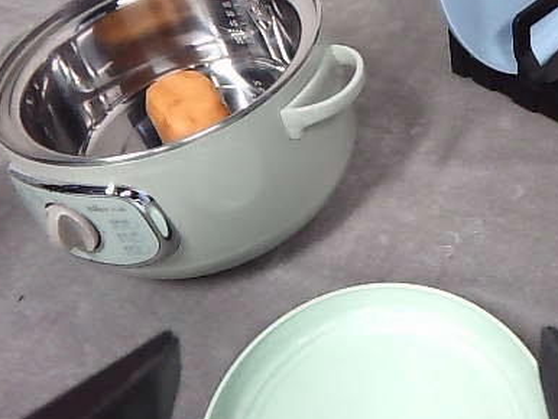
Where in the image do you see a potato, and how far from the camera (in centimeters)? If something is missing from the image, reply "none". 185,106, 47.6 centimetres
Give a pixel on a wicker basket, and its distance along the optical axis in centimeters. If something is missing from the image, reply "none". none
